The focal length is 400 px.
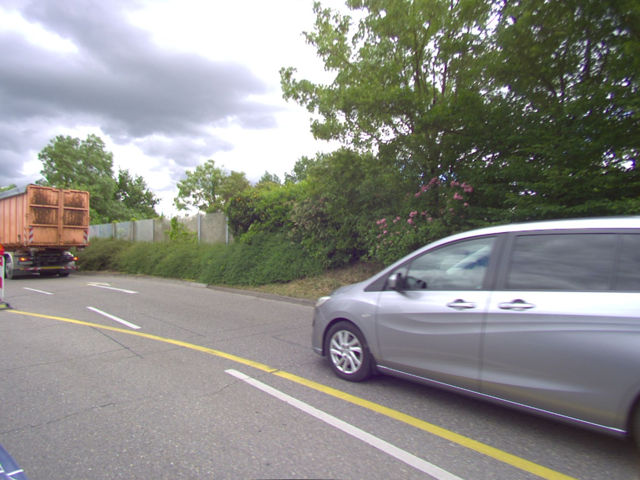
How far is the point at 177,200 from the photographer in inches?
734

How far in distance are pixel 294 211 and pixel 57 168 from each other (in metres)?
39.6

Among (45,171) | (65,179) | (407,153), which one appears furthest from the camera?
(45,171)

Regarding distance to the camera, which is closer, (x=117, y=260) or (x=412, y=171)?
(x=412, y=171)

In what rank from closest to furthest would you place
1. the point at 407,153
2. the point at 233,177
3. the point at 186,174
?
the point at 407,153, the point at 233,177, the point at 186,174

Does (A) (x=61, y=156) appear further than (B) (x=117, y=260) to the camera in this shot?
Yes

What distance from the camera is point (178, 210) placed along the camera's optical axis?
17.7 metres

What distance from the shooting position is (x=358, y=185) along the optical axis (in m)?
11.3

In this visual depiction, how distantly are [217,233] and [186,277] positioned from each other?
2465mm

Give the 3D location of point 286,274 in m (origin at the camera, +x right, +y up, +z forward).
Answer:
(-0.98, -0.96, 11.36)

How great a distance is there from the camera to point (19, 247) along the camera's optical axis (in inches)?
627

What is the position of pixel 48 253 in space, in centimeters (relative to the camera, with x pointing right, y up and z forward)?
(-1129, -54, 1600)

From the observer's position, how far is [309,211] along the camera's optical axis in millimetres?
11625

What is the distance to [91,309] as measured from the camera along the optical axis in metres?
9.23

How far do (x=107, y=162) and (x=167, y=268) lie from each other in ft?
122

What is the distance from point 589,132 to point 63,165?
4536 cm

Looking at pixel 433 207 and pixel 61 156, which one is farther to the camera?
pixel 61 156

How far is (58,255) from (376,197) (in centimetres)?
1529

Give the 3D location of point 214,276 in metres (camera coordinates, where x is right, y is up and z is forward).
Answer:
(-3.44, -1.16, 12.77)

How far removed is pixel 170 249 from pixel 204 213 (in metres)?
2.41

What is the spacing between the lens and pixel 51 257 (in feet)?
55.5

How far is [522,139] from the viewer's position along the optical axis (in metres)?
8.01

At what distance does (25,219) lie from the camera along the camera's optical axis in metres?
15.6
